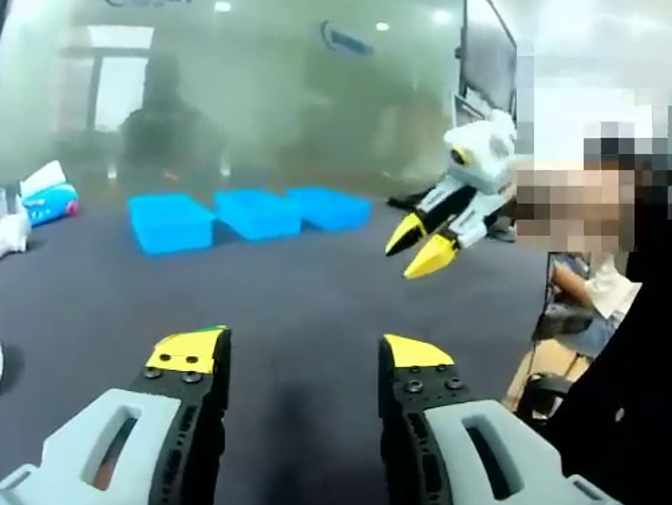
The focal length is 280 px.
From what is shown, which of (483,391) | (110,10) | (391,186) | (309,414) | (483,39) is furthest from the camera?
(391,186)

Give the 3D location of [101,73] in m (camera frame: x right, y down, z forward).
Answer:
(-0.500, -0.368, 0.355)

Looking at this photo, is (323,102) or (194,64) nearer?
(194,64)

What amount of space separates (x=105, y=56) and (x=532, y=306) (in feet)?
3.057

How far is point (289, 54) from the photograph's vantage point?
24.93 inches

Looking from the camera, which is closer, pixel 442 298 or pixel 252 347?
pixel 252 347

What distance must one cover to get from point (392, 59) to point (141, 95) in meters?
0.880

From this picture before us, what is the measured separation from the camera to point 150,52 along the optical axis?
1.348ft

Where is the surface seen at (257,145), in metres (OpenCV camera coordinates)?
(-0.206, -0.282, 0.694)

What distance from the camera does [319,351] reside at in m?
0.242

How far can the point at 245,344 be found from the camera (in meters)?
0.232

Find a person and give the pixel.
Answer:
(648, 344)

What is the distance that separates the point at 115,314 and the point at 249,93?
2.033 ft

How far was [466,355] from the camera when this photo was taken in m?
0.251

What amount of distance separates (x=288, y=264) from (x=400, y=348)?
0.317m

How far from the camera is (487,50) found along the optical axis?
67.1 cm

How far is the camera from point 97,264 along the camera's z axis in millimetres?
280

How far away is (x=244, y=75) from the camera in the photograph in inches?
23.04
